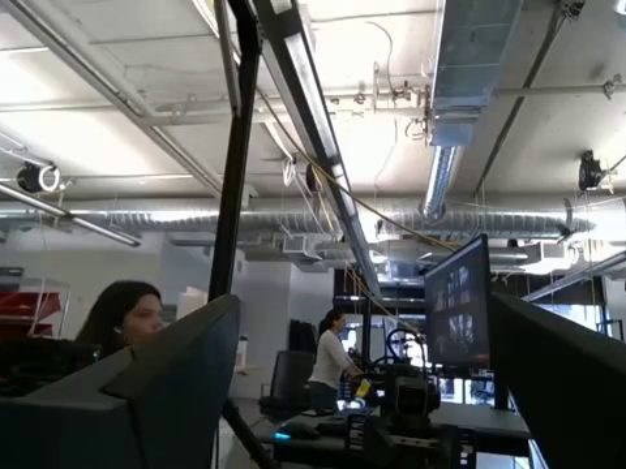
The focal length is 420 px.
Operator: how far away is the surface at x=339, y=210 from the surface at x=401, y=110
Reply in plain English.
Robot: About 0.97 m.
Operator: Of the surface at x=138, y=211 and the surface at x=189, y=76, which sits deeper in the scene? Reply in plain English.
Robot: It would be the surface at x=138, y=211.
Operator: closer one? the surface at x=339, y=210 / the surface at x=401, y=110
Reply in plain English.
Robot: Should be the surface at x=401, y=110.
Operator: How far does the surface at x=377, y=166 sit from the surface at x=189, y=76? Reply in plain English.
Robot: That's roughly 1.46 m.
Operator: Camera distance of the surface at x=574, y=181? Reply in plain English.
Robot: 3.10 m or so.
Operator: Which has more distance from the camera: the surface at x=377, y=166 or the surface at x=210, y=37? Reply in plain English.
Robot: The surface at x=377, y=166 is the more distant one.
